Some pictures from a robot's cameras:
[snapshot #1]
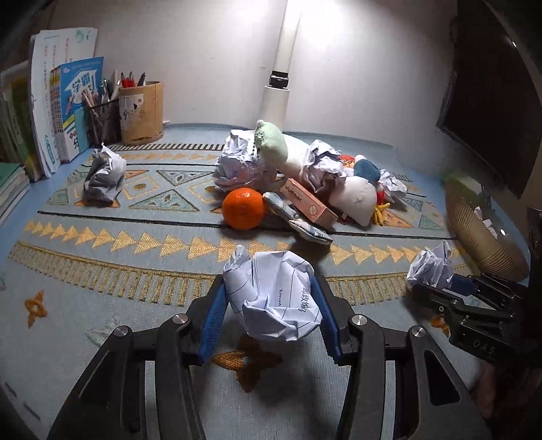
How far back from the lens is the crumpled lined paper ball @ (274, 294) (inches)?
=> The camera is 4.0in from the crumpled lined paper ball @ (274, 294).
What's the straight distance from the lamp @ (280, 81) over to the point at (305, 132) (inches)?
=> My estimate is 5.9in.
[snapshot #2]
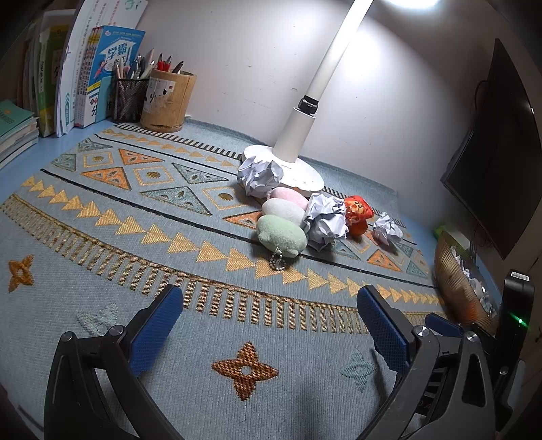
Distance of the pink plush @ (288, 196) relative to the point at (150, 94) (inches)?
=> About 12.5in apart.
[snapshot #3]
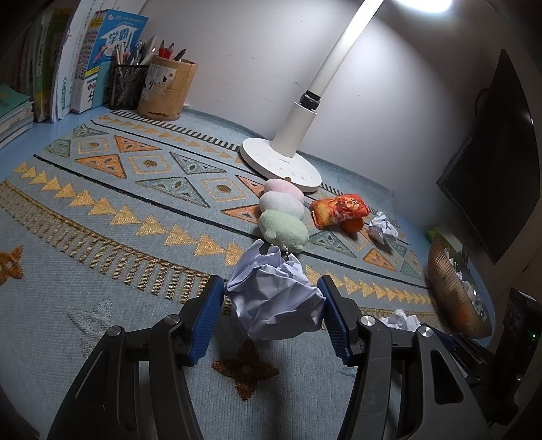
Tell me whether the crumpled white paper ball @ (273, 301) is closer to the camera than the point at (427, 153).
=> yes
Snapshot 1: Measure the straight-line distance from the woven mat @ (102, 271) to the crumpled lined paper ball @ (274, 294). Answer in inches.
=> Straight line: 6.0in.
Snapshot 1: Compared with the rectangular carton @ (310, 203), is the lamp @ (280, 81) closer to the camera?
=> no
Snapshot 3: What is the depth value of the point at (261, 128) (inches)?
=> Roughly 16.3in from the viewpoint.
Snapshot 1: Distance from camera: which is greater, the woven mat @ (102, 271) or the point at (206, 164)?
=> It would be the point at (206, 164).
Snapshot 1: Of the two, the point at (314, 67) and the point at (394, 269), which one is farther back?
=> The point at (314, 67) is farther.
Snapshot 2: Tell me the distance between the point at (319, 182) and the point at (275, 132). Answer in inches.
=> It comes to 6.1in.
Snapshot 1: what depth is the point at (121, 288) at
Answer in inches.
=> The camera is 5.2in from the point at (121, 288).
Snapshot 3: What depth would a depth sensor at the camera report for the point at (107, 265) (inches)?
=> 4.5in or so.
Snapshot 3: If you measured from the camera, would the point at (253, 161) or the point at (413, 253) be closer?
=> I'd say the point at (253, 161).
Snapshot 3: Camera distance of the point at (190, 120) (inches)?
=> Around 14.3in.
